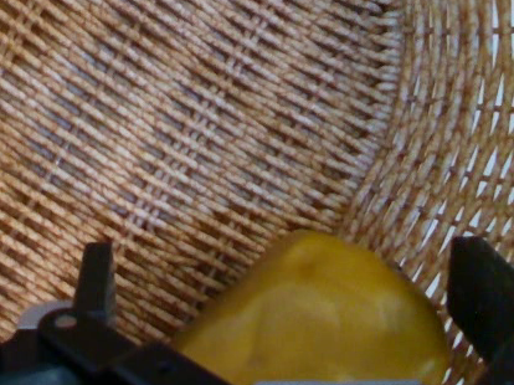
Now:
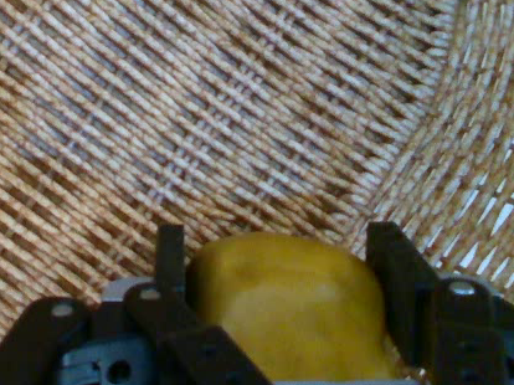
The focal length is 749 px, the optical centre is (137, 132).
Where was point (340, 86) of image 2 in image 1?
[293, 126]
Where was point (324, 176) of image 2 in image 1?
[285, 216]
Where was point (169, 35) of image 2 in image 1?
[120, 90]
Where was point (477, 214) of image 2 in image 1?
[437, 244]
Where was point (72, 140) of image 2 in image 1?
[32, 199]
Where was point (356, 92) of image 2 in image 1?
[310, 131]
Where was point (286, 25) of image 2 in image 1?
[235, 71]
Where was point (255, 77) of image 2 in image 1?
[208, 124]
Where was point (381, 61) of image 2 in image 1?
[332, 99]
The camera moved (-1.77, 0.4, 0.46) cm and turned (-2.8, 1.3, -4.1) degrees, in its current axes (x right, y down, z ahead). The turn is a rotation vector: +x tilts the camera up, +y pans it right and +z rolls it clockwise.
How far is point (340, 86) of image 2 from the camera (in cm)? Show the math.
Same point in image 1: (293, 126)
Lens distortion: small
With the camera's turn undone = (293, 126) rotated by (2.8, -1.3, 4.1) degrees = (277, 100)
Disparity in x = 277 - 340 = -63 px
Pixels from centre = 277 - 137 = 140 px
Depth = (focal length * move right - pixels from centre * move ahead) / disparity = (749 * (-1.77) - 140 * 0.46) / (-63) = (-1325.73 - 64.4) / (-63) = -1390.13 / (-63) = 22.1 cm
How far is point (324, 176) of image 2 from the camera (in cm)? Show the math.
Same point in image 1: (285, 216)
Lens distortion: small
With the camera's turn undone = (285, 216) rotated by (2.8, -1.3, 4.1) degrees = (262, 189)
Disparity in x = 262 - 324 = -62 px
Pixels from centre = 262 - 137 = 125 px
Depth = (focal length * move right - pixels from centre * move ahead) / disparity = (749 * (-1.77) - 125 * 0.46) / (-62) = (-1325.73 - 57.5) / (-62) = -1383.23 / (-62) = 22.3 cm
